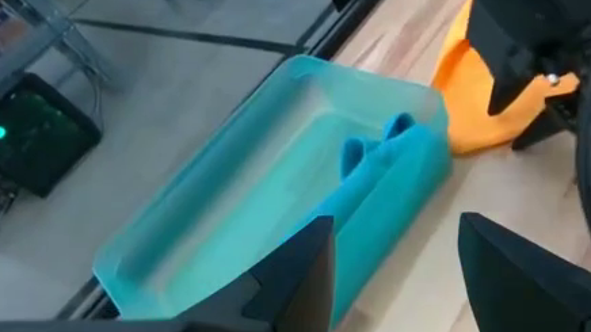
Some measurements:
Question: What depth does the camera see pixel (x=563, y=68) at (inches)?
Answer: 8.0in

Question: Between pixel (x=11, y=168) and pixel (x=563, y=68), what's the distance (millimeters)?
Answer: 2721mm

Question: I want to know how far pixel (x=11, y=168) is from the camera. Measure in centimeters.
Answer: 242.8cm

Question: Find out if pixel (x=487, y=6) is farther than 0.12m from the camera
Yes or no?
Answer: yes

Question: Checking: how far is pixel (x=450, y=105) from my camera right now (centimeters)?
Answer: 36.9cm

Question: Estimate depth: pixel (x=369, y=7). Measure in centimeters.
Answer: 52.3cm

